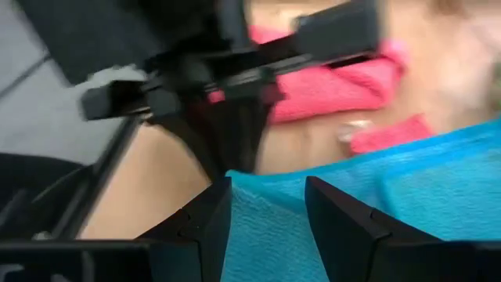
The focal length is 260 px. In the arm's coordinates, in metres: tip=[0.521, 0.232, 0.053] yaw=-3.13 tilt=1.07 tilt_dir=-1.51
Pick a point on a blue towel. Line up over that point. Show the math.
Blue towel: at (272, 251)
Going straight down, the gripper lands at: (275, 231)
Error right in the image ≈ -0.002 m
Error up in the image ≈ -0.011 m
Image right, in the arm's axes = (cos(yaw), sin(yaw)) = (cos(-3.13), sin(-3.13)) = (-1.000, -0.012)
Image up, in the arm's axes = (-sin(yaw), cos(yaw)) = (0.012, -1.000)
Move = error right * image right + error up * image up = -0.002 * (-1.000, -0.012) + (-0.011) * (0.012, -1.000) = (0.002, 0.011) m
New position = tip + move = (0.521, 0.232) + (0.002, 0.011) = (0.523, 0.243) m
Distance to move = sqrt(0.002^2 + 0.011^2) = 0.011 m
Lined up to begin with (within 0.02 m)? 0.011 < 0.02, so yes
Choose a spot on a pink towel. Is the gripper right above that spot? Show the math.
Pink towel: at (371, 140)
Going straight down, the gripper lands at: (275, 231)
Error right in the image ≈ 0.074 m
Error up in the image ≈ 0.064 m
Image right, in the arm's axes = (cos(yaw), sin(yaw)) = (cos(-3.13), sin(-3.13)) = (-1.000, -0.012)
Image up, in the arm's axes = (-sin(yaw), cos(yaw)) = (0.012, -1.000)
Move = error right * image right + error up * image up = 0.074 * (-1.000, -0.012) + 0.064 * (0.012, -1.000) = (-0.073, -0.065) m
New position = tip + move = (0.521, 0.232) + (-0.073, -0.065) = (0.448, 0.167) m
Distance to move = sqrt((-0.073)^2 + (-0.065)^2) = 0.098 m
Lined up (within 0.02 m)? 0.098 >= 0.02, so no
